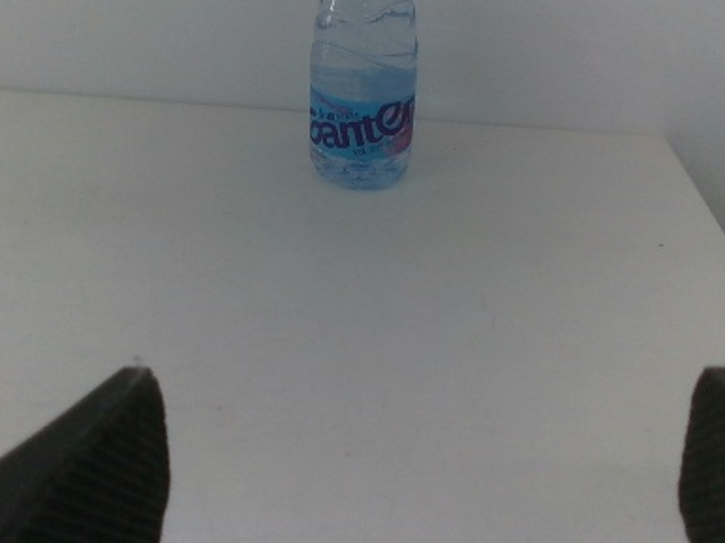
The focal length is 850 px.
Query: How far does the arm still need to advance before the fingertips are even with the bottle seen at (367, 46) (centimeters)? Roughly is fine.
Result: 40cm more.
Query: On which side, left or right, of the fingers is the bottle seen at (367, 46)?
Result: The bottle seen at (367, 46)? left.
